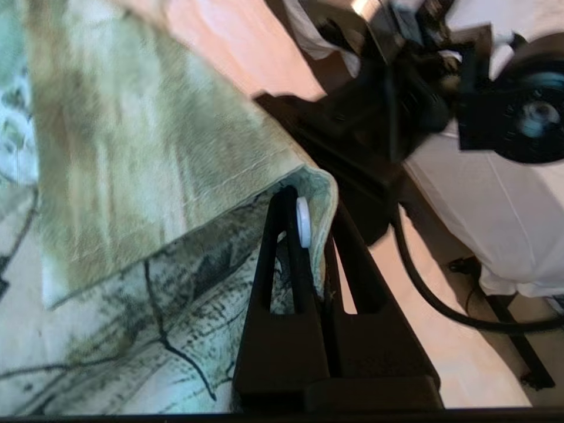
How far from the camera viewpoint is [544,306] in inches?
57.12

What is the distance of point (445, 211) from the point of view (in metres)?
0.999

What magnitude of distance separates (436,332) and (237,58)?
15.52 inches

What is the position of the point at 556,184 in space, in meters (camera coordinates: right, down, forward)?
(0.569, -0.057, 0.812)

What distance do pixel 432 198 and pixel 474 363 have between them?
2.078ft

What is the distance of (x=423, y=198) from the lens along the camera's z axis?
3.595 feet

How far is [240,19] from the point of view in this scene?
501mm

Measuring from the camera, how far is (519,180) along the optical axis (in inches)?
33.28

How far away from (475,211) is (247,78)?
71.3 centimetres

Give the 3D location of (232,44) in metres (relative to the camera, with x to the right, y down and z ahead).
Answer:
(-0.062, -0.206, 0.476)

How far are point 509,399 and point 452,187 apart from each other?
1.981 feet

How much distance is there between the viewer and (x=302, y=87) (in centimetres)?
50.0

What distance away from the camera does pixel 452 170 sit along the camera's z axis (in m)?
0.941

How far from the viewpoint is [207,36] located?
1.525 ft
